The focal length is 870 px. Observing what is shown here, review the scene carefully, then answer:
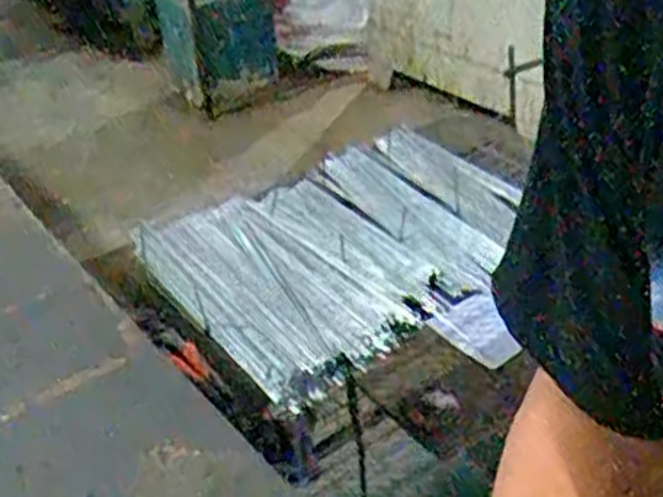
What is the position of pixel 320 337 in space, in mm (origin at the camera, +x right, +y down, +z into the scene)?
(-12, 98, 964)

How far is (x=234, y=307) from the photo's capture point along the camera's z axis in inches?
39.68

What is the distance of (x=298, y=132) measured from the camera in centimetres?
296.1

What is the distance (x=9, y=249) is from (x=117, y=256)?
15.5 centimetres

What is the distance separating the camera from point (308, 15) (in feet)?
9.253

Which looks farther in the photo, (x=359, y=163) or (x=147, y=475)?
(x=359, y=163)

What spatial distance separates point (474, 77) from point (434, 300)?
5.279 ft

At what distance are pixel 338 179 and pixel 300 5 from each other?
1690 millimetres

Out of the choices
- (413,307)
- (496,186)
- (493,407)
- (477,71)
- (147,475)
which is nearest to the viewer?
(147,475)

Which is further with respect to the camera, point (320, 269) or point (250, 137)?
point (250, 137)

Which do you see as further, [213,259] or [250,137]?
[250,137]

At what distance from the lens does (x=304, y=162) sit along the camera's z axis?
2.950m

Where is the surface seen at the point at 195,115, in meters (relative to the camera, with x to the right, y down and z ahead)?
(-0.430, -0.421, 2.778)

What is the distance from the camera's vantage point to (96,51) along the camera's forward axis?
2747mm

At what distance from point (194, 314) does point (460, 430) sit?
0.546 metres

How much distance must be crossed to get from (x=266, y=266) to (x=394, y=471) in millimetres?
434

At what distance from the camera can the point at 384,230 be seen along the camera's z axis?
3.735 feet

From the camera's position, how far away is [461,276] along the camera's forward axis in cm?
106.1

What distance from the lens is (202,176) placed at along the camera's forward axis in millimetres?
2877

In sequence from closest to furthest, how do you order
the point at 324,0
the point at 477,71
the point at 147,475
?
the point at 147,475 → the point at 477,71 → the point at 324,0

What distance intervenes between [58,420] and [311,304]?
0.372 metres

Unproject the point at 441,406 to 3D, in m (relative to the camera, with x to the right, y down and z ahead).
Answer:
(0.169, 0.243, 1.342)

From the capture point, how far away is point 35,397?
2.332 feet
